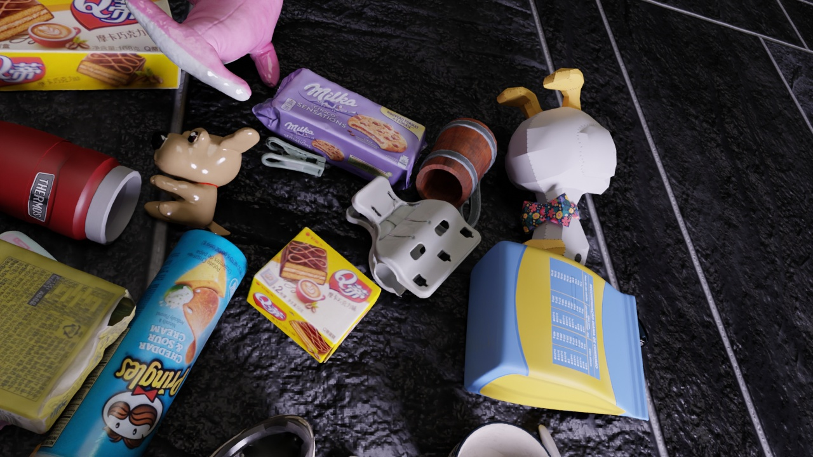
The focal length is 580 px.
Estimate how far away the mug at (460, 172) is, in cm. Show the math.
Endpoints: (484, 124), (445, 201)
Physical span ≈ 11.1 cm
Span in the image = √((484 - 445)² + (201 - 124)²) = 86 px
Depth = focal length × physical span / span in the image = 580 × 11.1 / 86 = 74.9 cm
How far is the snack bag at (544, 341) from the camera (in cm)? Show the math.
Endpoints: (465, 336), (640, 336)
Physical span ≈ 19.6 cm
Span in the image = 640 - 465 = 175 px
Depth = focal length × physical span / span in the image = 580 × 19.6 / 175 = 65.0 cm
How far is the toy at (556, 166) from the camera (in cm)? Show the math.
Endpoints: (532, 92), (581, 263)
Physical span ≈ 23.8 cm
Span in the image = √((581 - 532)² + (263 - 92)²) = 178 px
Depth = focal length × physical span / span in the image = 580 × 23.8 / 178 = 77.6 cm
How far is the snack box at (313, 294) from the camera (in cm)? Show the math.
Endpoints: (271, 258), (353, 328)
Physical span ≈ 11.0 cm
Span in the image = √((353 - 271)² + (328 - 258)²) = 108 px
Depth = focal length × physical span / span in the image = 580 × 11.0 / 108 = 59.1 cm
